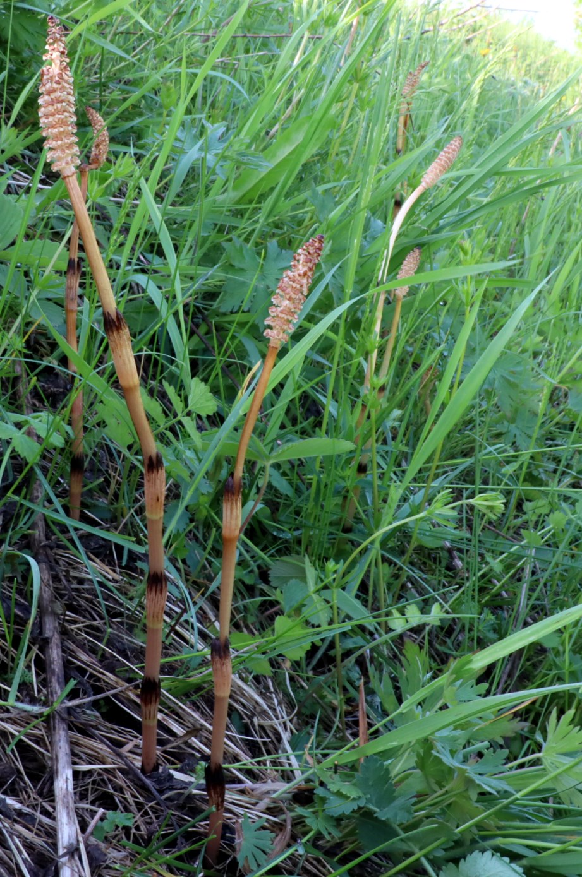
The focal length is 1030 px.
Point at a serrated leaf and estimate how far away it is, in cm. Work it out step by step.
Position in the image: (381, 792)
Edges: (363, 762), (402, 822)
Size in pixels = √((402 - 363)² + (822 - 762)²) = 72 px
Physical size ≈ 2.4 cm
Distance = focal length · physical size / size in pixels = 1030 · 2.4 / 72 = 34.3 cm
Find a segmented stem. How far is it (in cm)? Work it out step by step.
Position in the image: (232, 525)
Edges: (210, 862), (311, 239)
Size in pixels = √((311 - 210)² + (862 - 239)²) = 631 px
Physical size ≈ 18.7 cm
Distance = focal length · physical size / size in pixels = 1030 · 18.7 / 631 = 30.5 cm
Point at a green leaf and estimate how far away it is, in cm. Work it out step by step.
Position in the image: (465, 392)
Edges: (400, 489), (544, 280)
Size in pixels = √((544 - 400)² + (489 - 280)²) = 254 px
Physical size ≈ 10.1 cm
Distance = focal length · physical size / size in pixels = 1030 · 10.1 / 254 = 41.0 cm
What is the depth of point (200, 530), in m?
0.445
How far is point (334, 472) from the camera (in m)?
0.449
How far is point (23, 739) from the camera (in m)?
0.350
